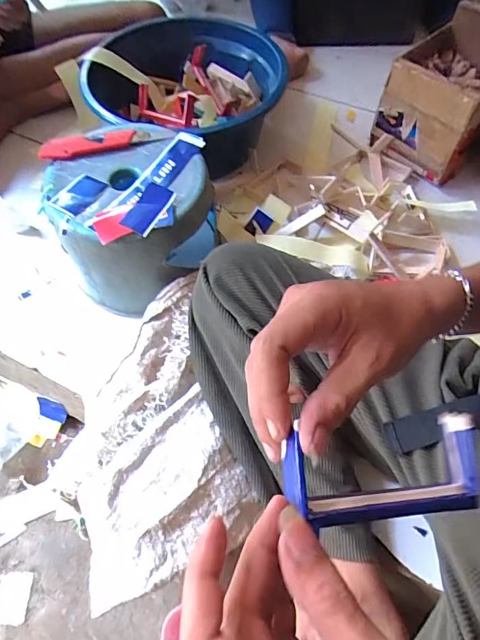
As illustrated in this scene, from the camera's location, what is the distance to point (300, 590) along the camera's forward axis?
0.550 feet

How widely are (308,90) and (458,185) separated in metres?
0.394

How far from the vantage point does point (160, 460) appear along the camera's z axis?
48.0cm

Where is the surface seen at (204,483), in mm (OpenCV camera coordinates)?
(-39, 182, 470)

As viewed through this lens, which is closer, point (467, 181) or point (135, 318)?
point (135, 318)

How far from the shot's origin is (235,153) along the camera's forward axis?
76.7 centimetres

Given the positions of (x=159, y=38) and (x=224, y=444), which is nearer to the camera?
(x=224, y=444)

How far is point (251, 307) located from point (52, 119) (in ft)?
2.219

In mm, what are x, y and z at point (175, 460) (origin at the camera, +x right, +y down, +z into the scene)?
(-74, 160, 481)

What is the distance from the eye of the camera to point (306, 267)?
0.505 meters

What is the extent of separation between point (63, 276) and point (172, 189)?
25.2 cm

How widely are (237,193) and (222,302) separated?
1.212 ft

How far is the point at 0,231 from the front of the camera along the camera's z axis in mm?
730

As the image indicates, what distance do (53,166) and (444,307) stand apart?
0.530 meters

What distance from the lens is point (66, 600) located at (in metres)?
0.578

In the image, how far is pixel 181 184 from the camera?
56.7cm

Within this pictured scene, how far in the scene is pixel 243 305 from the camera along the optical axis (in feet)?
1.598

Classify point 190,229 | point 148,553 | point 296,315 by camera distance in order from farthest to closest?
point 190,229 > point 148,553 > point 296,315

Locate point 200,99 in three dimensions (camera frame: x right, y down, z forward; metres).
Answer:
(-0.070, -0.388, 0.766)

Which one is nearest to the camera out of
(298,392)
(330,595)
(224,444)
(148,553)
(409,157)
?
(330,595)

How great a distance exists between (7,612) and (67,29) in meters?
0.981

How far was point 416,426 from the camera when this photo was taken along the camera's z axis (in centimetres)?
42.3

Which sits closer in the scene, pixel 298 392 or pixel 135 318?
pixel 298 392
